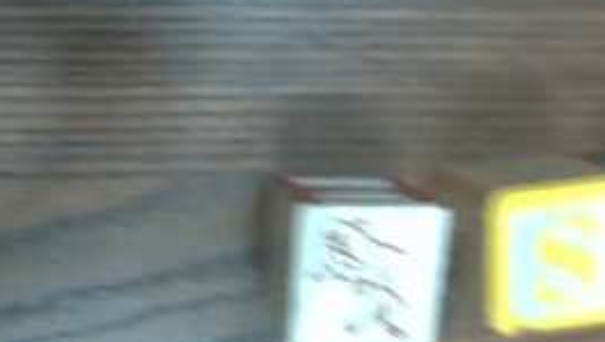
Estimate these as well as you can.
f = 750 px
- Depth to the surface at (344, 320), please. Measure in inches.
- 6.0 inches or so.
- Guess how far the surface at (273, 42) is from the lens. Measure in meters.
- The surface at (273, 42) sits about 0.169 meters away.
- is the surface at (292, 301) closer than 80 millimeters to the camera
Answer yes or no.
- no
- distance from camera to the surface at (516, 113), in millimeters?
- 185 millimeters from the camera.
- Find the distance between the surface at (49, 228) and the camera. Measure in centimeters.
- Around 16.4 centimeters.
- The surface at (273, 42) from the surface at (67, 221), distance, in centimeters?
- 6.1 centimeters
